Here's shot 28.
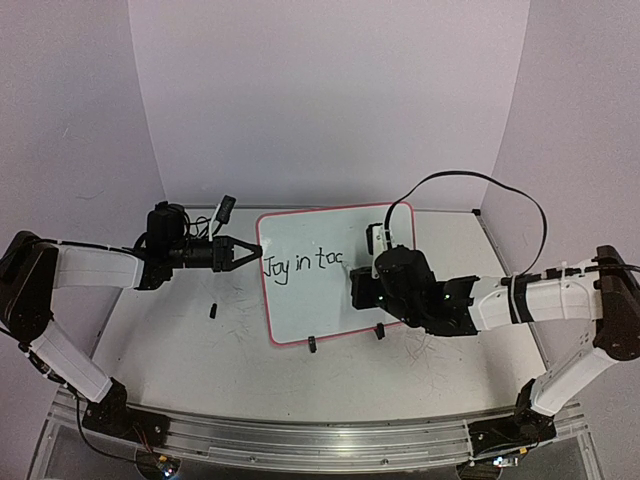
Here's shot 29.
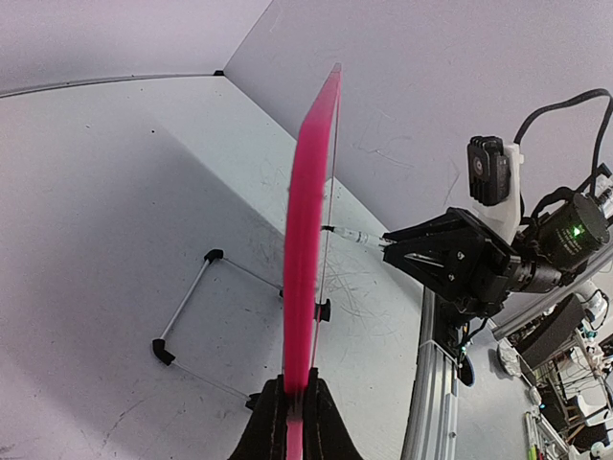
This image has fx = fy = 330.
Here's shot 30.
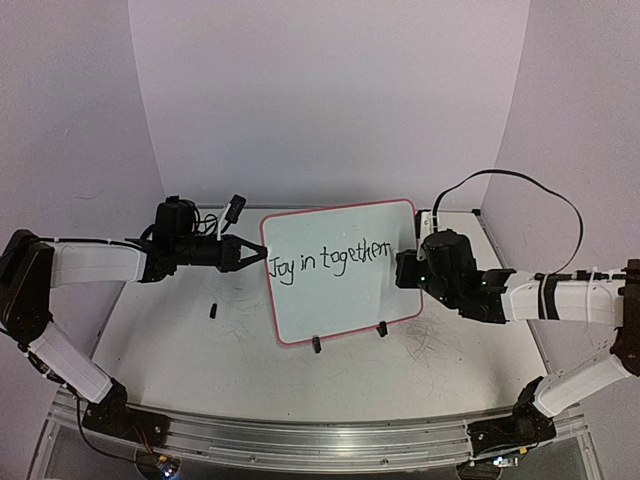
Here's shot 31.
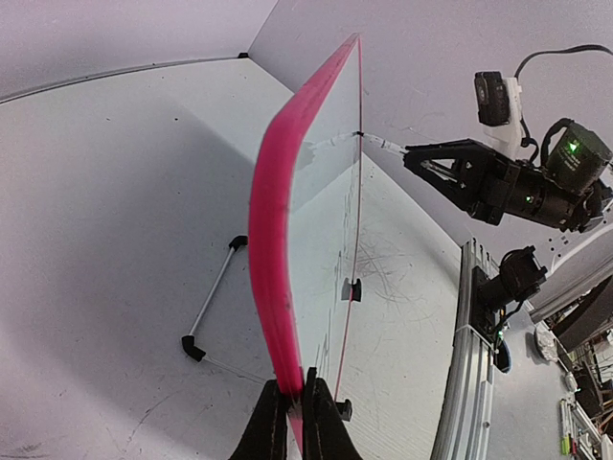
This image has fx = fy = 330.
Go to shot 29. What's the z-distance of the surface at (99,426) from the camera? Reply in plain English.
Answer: Seen from the camera, the surface at (99,426) lies at a depth of 18.5 centimetres.
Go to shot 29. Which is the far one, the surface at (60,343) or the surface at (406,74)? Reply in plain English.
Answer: Seen from the camera, of the surface at (60,343) and the surface at (406,74) the further one is the surface at (406,74).
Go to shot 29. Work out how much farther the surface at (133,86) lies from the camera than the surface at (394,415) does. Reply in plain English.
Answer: Seen from the camera, the surface at (133,86) lies further off than the surface at (394,415) by about 11.3 centimetres.
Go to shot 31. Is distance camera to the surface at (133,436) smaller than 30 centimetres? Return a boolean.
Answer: True
